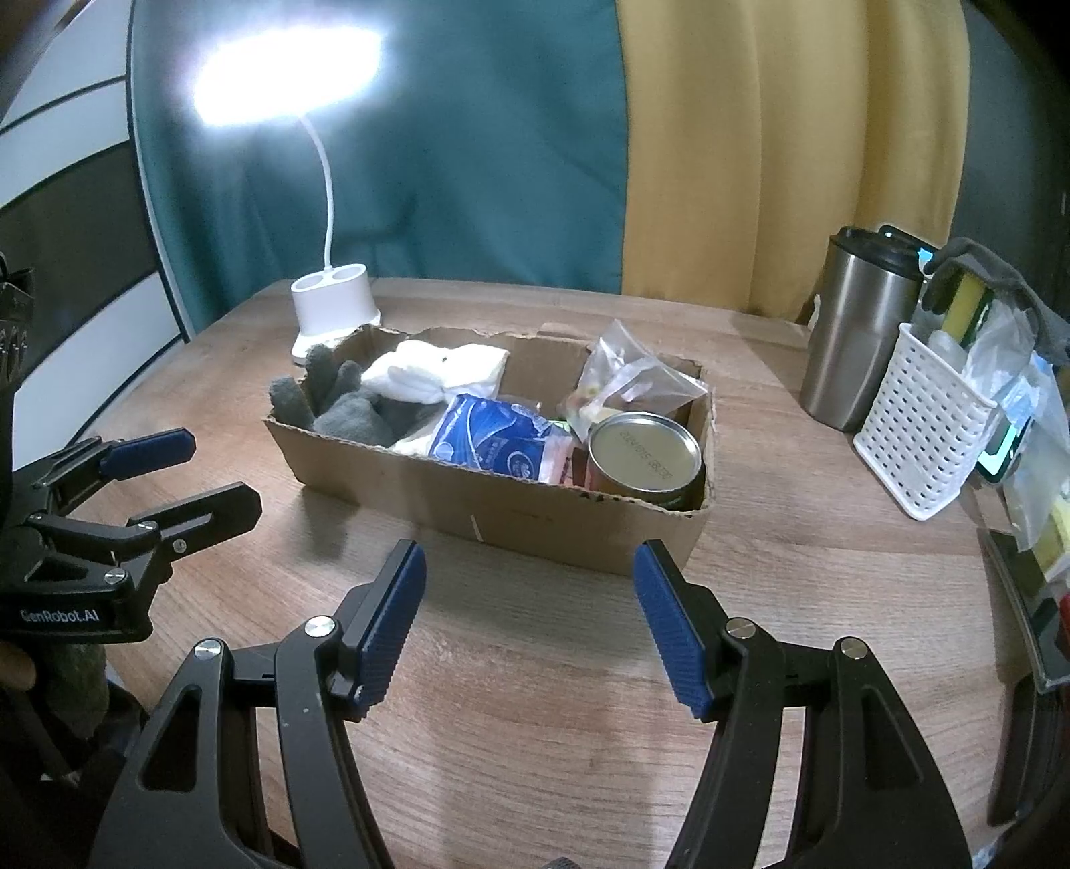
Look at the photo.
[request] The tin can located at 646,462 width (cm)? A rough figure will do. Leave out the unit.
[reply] 6
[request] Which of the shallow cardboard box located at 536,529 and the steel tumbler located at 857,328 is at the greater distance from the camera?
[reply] steel tumbler
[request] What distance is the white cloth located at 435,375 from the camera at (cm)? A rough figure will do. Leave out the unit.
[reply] 25
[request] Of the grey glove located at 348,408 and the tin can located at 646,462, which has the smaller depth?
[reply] tin can
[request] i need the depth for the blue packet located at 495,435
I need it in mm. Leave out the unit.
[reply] 217
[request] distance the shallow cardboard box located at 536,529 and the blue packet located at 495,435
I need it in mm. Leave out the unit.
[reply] 54
